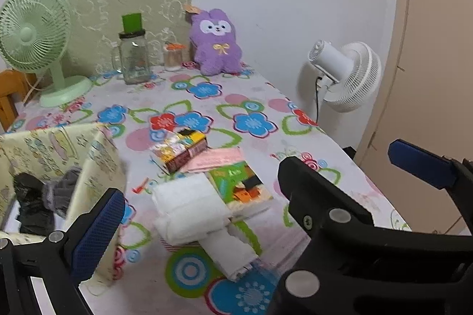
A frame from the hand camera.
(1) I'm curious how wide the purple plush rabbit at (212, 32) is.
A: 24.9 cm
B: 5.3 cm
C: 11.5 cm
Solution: C
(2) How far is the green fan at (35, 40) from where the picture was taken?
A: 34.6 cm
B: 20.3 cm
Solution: A
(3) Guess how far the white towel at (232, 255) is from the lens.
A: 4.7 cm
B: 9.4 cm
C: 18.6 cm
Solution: C
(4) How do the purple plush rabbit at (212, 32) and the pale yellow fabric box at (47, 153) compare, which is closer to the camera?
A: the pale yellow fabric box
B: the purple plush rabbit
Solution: A
